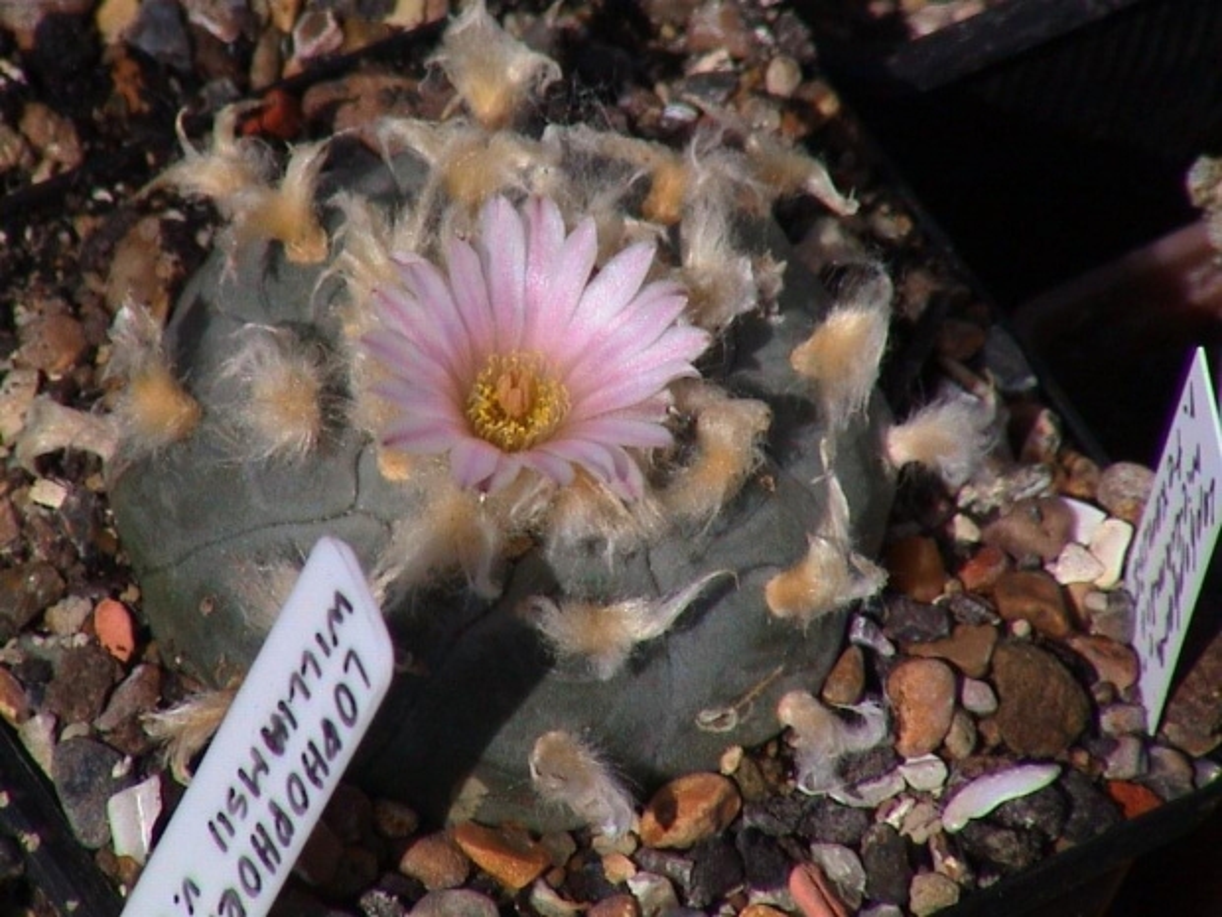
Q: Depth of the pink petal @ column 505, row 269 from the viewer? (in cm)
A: 22.3
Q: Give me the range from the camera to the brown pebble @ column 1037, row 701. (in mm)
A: 254
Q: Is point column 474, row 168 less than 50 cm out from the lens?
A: Yes
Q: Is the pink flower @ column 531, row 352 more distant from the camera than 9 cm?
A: Yes
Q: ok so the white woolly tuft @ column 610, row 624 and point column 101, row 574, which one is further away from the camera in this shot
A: point column 101, row 574
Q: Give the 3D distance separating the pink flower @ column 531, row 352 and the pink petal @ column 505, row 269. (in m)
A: 0.008
